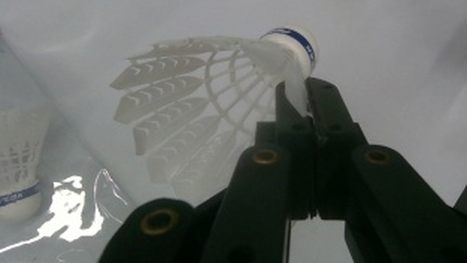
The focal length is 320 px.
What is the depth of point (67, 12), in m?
0.285
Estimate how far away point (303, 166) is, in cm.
8.1
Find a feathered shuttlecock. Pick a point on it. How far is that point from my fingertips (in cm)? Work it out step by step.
Where the fingertips would meet: pixel (299, 106), depth ≈ 11.4 cm
Feathered shuttlecock: pixel (0, 136), depth ≈ 22.0 cm
Ahead = object depth − fingertip depth = 22.0 − 11.4 = 10.6 cm
Right of the fingertips ≈ -19.6 cm
Down from the fingertips ≈ 2.8 cm
Straight-line distance = √(ahead² + right² + down²) = √(10.6² + (-19.6)² + 2.8²) = 22.5 cm
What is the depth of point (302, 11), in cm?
35.6
